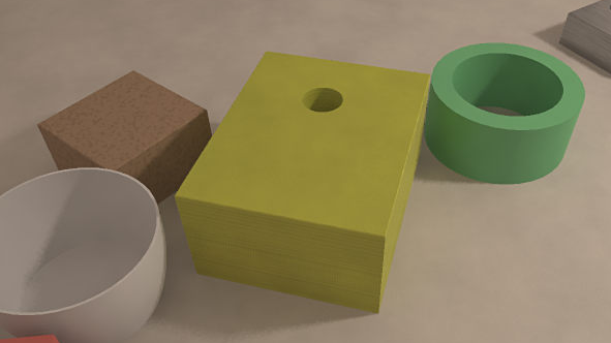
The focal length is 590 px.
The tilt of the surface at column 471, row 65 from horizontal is 90°.
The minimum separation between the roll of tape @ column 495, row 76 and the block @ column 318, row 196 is 0.8 cm.
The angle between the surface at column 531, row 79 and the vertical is 0°.
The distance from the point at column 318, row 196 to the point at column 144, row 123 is 14.8 cm.
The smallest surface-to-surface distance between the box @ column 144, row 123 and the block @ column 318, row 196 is 2.7 cm.
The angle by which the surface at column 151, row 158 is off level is 90°.
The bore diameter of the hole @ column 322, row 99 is 2.6 cm.
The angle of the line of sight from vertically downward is 47°.
